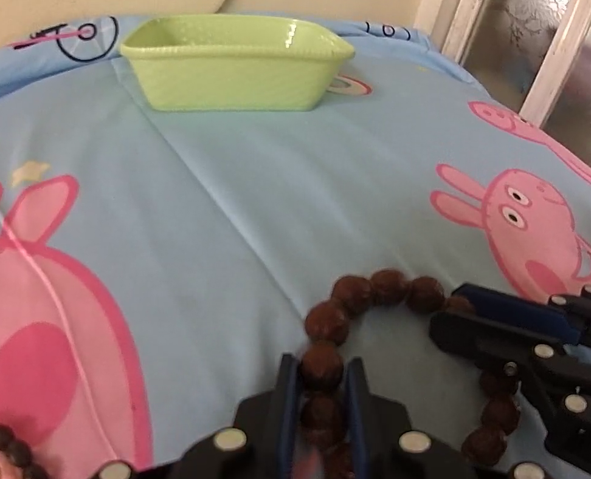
From the viewpoint of this photo, the point at (128, 133) is 228 mm away.
Seen from the camera, the point at (64, 410) lies at a depth of 99 mm.
Depth comparison of the point at (317, 90) and the point at (222, 275): the farther is the point at (317, 90).
The depth at the point at (413, 54) is 498 mm.
The picture puts the point at (192, 428) at a depth of 104 mm.
The z-distance from the camera to the point at (349, 51) is 250 mm.
The point at (317, 90) lies at a distance from the point at (128, 133) of about 140 mm.
Measured in 3D, the distance from the point at (349, 51) to the point at (64, 410) is 272 mm.
